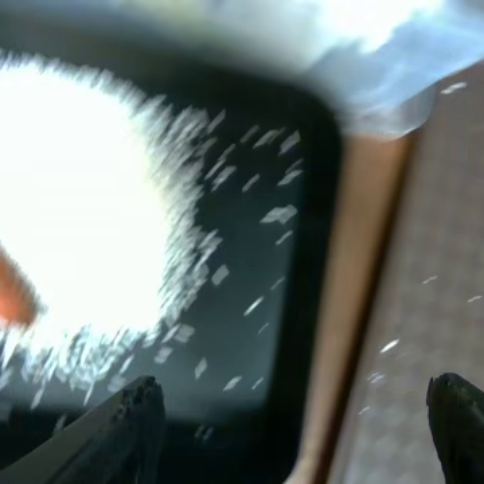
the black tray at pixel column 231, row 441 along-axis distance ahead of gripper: 8 centimetres
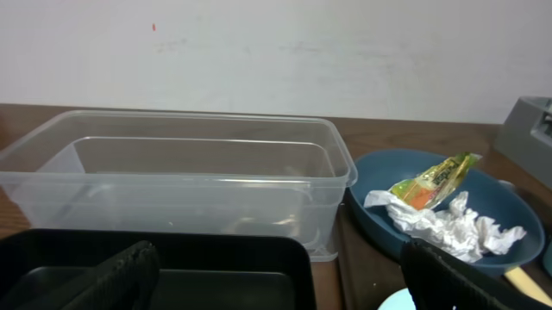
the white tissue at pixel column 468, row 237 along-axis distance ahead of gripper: 14 centimetres
